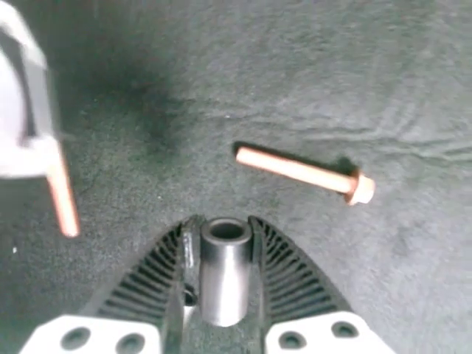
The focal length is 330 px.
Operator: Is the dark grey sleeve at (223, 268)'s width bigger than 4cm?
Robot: no
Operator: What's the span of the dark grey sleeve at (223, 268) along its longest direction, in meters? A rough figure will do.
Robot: approx. 0.04m
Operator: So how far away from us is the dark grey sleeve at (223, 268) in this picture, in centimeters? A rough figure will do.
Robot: approx. 12cm
